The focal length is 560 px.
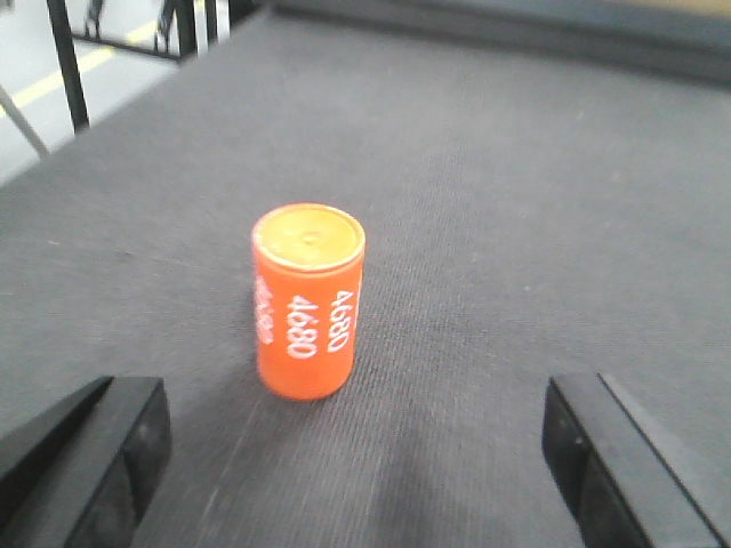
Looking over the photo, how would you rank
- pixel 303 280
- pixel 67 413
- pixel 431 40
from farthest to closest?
pixel 431 40, pixel 303 280, pixel 67 413

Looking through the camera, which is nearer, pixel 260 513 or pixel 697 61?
pixel 260 513

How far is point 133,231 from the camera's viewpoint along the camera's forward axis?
33.3 centimetres

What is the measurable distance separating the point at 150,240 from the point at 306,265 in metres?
0.164

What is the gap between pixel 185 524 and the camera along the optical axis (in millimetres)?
203

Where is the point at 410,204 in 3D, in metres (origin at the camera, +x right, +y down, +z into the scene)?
(0.037, -0.032, 0.384)

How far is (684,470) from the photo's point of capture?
0.085m

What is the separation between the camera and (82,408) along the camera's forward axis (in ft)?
0.335

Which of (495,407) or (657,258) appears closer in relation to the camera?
(495,407)

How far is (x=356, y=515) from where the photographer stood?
21.2cm

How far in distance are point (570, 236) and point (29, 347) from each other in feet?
1.038

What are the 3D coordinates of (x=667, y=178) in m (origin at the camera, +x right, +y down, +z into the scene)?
(0.246, -0.058, 0.453)

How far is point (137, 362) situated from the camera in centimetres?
25.7

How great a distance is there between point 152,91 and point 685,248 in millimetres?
424

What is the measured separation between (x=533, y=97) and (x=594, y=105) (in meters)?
0.059

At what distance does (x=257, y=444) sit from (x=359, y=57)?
0.455 m

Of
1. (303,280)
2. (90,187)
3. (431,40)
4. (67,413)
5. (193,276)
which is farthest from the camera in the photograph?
(431,40)

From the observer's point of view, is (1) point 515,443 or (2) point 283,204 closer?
(1) point 515,443

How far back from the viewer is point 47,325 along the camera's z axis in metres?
0.270

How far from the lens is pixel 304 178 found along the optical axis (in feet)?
1.296

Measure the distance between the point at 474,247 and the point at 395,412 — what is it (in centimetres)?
14.0

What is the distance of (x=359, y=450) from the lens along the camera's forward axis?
23.3cm

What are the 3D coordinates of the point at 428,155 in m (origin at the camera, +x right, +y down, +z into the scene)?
(0.057, -0.075, 0.440)
